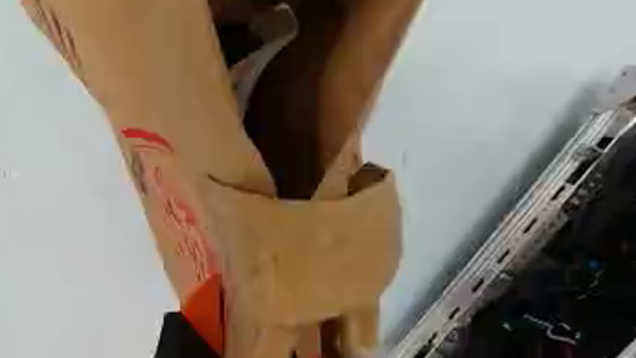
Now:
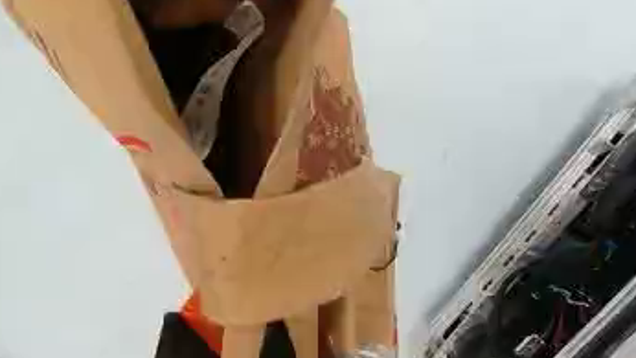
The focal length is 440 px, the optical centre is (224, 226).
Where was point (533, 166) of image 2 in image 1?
[505, 174]
